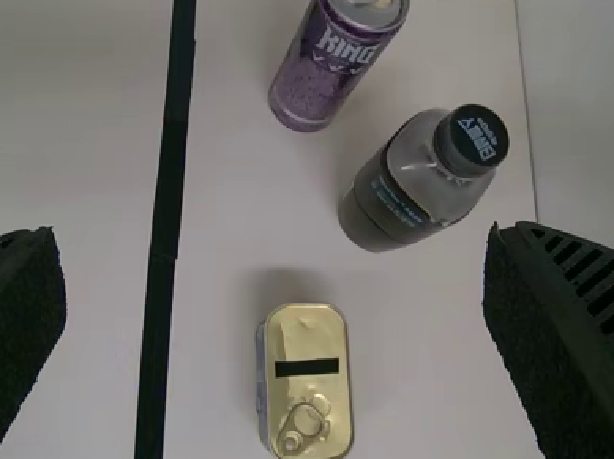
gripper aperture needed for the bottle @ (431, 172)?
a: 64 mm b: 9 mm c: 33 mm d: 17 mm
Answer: a
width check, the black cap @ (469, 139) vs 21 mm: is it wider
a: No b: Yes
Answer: b
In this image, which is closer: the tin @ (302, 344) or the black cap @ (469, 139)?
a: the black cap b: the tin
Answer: a
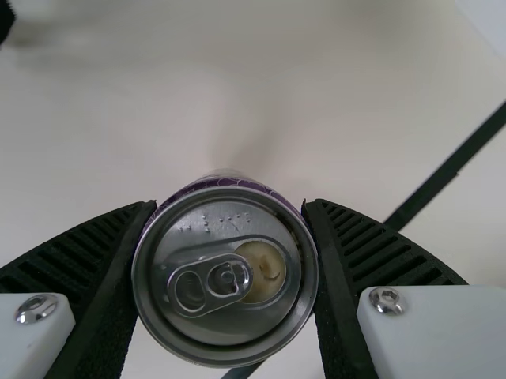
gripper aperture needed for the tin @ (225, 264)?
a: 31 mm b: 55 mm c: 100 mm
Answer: b
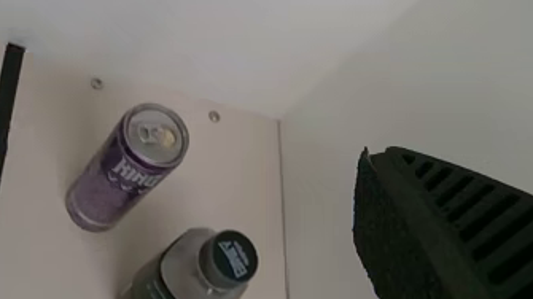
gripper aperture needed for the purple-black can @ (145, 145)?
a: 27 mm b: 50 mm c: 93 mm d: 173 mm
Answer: b
